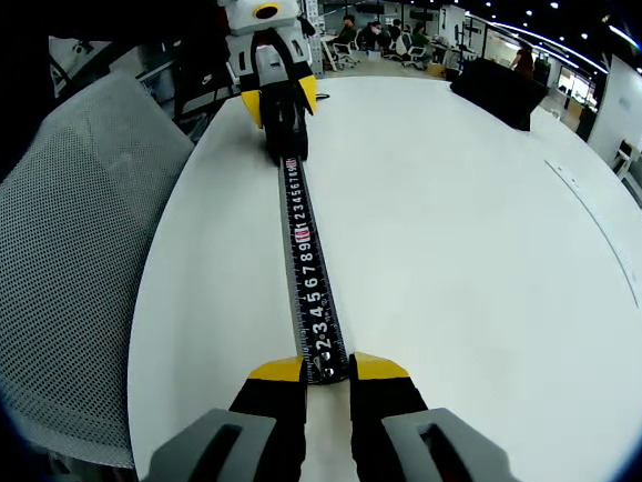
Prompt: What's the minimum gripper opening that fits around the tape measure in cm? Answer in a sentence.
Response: The tape measure is roughly 2.5 centimetres across.

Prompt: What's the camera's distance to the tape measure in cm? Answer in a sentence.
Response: The tape measure appears at a camera distance of 12.1 centimetres.

